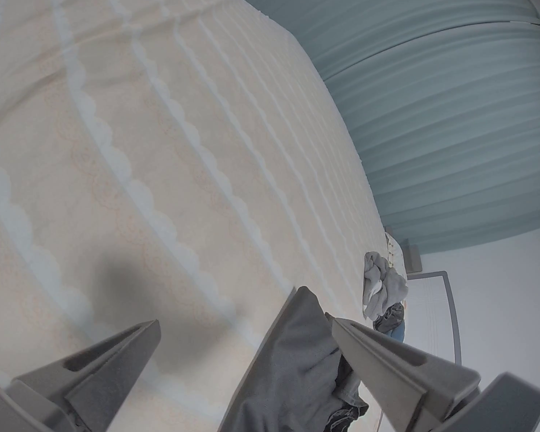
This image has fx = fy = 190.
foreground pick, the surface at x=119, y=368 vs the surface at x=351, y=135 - The surface at x=119, y=368.
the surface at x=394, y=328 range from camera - 581 mm.
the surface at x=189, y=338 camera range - 112 mm.
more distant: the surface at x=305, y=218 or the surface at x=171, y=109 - The surface at x=305, y=218.
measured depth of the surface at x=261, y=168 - 234 mm.
